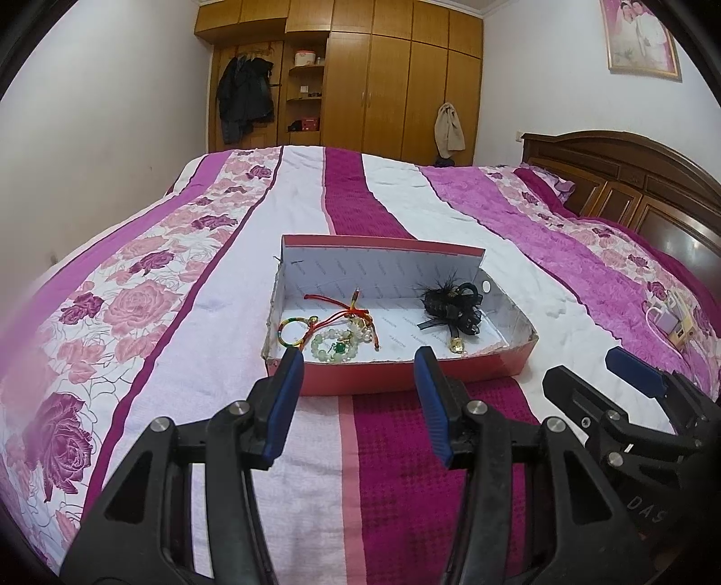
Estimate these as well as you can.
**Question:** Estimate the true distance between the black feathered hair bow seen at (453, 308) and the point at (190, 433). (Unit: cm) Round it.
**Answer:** 29 centimeters

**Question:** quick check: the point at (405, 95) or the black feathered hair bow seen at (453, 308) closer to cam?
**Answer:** the black feathered hair bow seen at (453, 308)

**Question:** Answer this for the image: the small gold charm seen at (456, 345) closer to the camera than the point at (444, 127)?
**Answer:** yes

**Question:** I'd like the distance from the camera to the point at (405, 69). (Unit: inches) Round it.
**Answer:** 79 inches

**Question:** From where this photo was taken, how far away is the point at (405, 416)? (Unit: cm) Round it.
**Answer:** 21 centimeters

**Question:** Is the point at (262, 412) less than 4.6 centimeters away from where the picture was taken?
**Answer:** no

